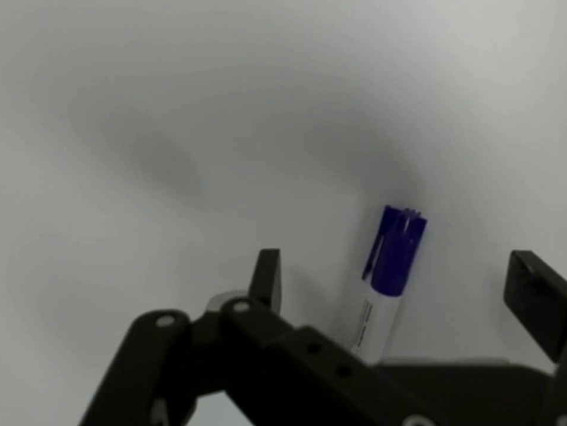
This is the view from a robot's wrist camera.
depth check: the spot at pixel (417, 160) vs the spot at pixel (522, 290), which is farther The spot at pixel (417, 160) is further.
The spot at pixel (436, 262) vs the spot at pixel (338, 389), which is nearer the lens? The spot at pixel (338, 389), I think.
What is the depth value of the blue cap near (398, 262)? Maybe 0.183 m.
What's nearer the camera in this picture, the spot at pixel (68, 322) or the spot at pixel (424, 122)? Should be the spot at pixel (424, 122).
